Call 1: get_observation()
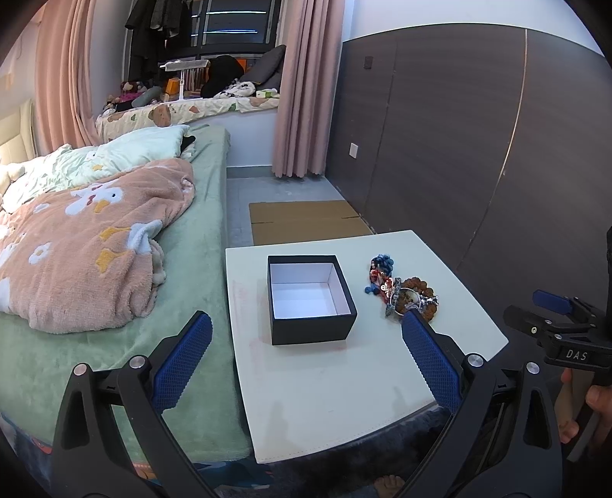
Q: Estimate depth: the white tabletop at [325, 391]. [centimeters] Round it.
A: That's 25 cm.
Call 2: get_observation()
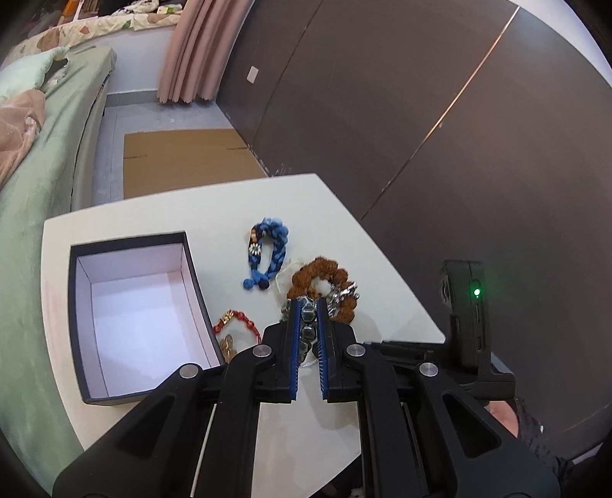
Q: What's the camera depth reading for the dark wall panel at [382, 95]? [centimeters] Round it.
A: Somewhere near 61 cm.
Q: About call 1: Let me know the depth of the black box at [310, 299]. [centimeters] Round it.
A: It's about 37 cm away.
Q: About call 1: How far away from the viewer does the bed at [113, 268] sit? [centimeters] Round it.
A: Maybe 27 cm.
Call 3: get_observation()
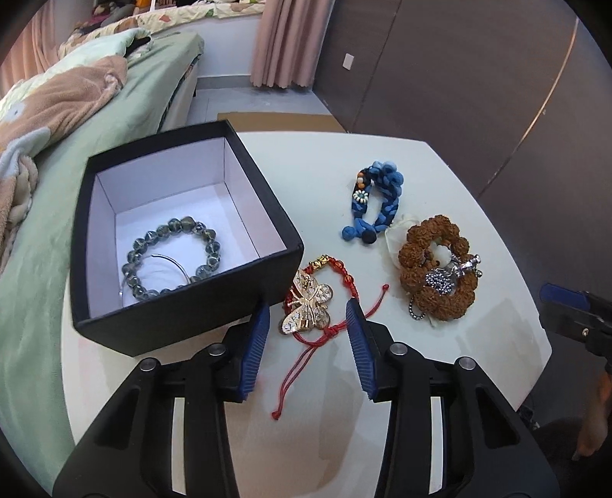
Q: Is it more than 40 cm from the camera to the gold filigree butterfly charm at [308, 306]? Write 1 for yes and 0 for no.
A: 0
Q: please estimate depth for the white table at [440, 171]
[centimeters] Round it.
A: Depth: 28 cm.
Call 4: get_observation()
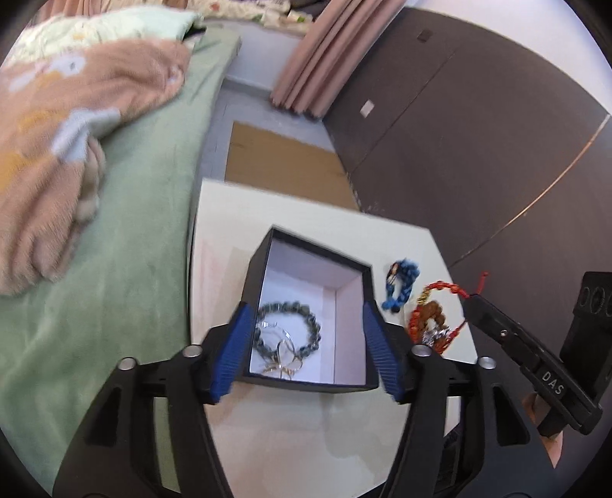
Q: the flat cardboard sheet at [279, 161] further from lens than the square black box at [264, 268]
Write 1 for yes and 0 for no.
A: 1
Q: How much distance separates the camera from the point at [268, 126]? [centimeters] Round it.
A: Estimated at 128 cm.
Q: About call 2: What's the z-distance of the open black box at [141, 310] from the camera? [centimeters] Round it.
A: Depth: 17 cm.
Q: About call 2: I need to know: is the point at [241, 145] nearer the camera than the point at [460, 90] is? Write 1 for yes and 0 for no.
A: 0
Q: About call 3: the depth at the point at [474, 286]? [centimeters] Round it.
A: Approximately 17 cm.
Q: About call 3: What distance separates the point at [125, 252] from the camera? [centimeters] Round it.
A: Roughly 13 cm.
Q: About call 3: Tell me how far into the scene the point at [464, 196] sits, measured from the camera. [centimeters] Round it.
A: Around 26 cm.
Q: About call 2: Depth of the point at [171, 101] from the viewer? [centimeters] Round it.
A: The camera is 123 cm from the point at [171, 101].
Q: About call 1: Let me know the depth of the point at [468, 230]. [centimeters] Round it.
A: Maybe 73 cm.
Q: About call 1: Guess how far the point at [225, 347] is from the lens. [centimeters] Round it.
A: Close to 29 cm.
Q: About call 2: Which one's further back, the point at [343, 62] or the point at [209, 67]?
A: The point at [209, 67] sits farther back.
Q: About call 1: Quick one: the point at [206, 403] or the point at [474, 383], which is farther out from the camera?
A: The point at [206, 403] sits farther back.
